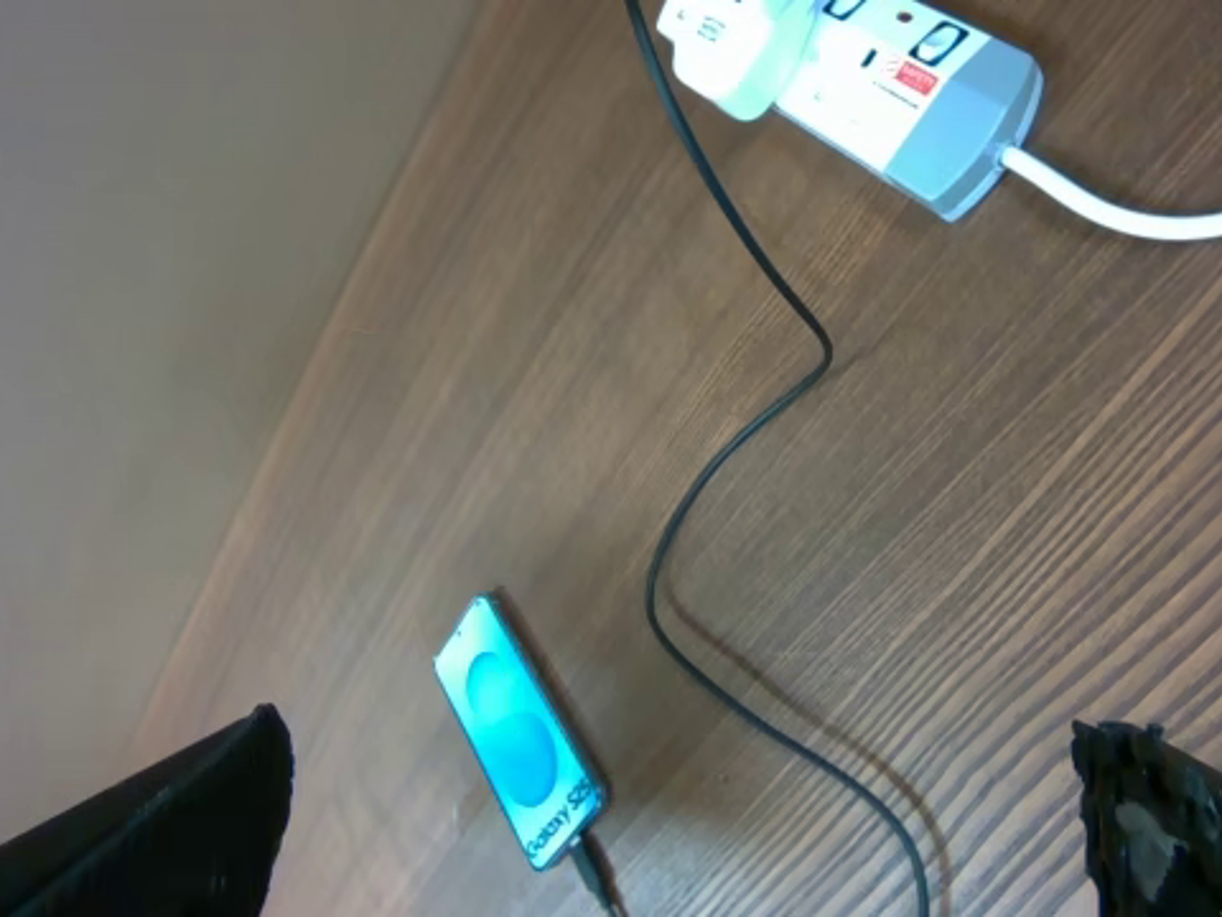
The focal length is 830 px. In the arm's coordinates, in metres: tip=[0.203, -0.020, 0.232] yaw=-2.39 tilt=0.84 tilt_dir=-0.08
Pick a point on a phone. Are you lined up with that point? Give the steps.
Phone: pixel (548, 785)
Going straight down, the gripper lands at: (1112, 645)
Error right in the image ≈ -0.275 m
Error up in the image ≈ -0.085 m
Image right, in the arm's axes = (cos(yaw), sin(yaw)) = (cos(-2.39), sin(-2.39)) = (-0.731, -0.683)
Image up, in the arm's axes = (-sin(yaw), cos(yaw)) = (0.683, -0.731)
Move = error right × image right + error up × image up = -0.275 × (-0.731, -0.683) + (-0.085) × (0.683, -0.731) = (0.143, 0.250) m
New position = tip + move = (0.203, -0.020) + (0.143, 0.250) = (0.346, 0.230) m
Length of the move = √(0.143² + 0.250²) = 0.288 m
Lined up (within 0.02 m)? 0.288 ≥ 0.02, so no
